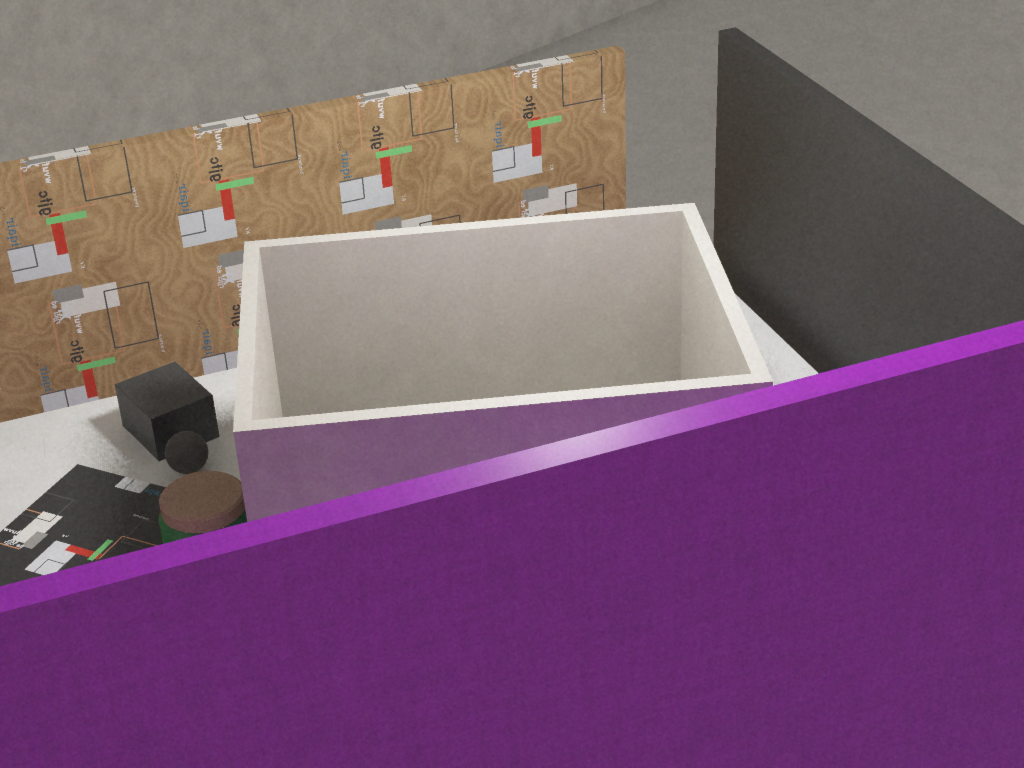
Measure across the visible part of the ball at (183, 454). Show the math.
Actual span ≈ 3.9 cm
Edges: (171, 467), (201, 437)
Span in pixels = √((201 − 171)² + (467 − 437)²) = 42 px
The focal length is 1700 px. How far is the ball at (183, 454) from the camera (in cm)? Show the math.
Distance = focal length × actual span / span in pixels = 1700 × 3.9 / 42 = 157.9 cm
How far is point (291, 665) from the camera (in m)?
0.87
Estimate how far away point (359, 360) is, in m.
1.55
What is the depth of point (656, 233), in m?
1.51
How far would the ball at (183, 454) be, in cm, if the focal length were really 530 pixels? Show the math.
Distance = focal length × actual span / span in pixels = 530 × 3.9 / 42 = 49.2 cm
